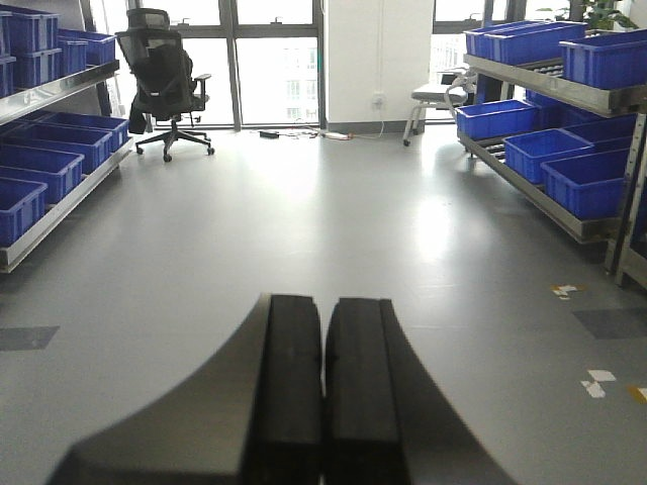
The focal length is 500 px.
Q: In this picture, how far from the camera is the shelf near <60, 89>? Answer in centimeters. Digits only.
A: 255
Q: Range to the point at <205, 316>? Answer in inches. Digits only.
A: 74
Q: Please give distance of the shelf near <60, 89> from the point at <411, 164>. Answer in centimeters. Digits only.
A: 225
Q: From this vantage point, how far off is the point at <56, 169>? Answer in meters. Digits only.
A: 2.69
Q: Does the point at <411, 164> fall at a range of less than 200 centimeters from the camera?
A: No.
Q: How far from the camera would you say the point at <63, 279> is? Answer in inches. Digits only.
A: 86
